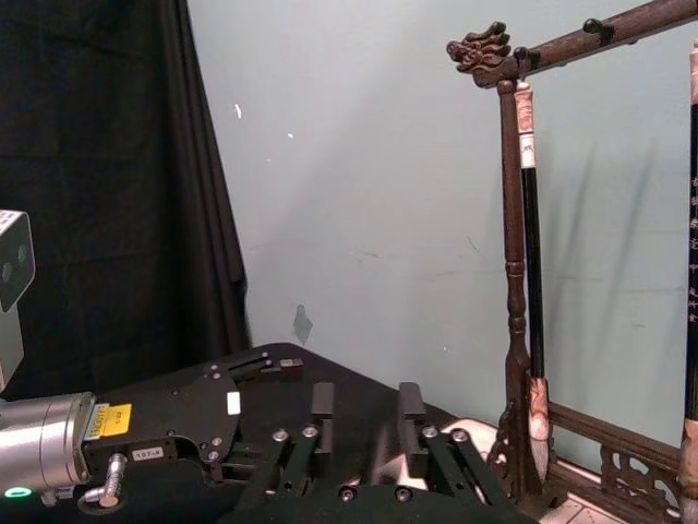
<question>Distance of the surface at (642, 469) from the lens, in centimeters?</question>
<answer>25.6</answer>
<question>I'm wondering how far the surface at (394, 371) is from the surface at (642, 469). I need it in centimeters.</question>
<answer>35.1</answer>
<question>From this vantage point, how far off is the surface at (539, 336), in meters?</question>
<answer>0.274</answer>
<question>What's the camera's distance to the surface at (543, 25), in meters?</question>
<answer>0.352</answer>
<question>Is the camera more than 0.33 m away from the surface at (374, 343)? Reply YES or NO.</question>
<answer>YES.</answer>
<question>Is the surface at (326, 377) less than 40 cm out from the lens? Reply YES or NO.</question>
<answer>NO.</answer>
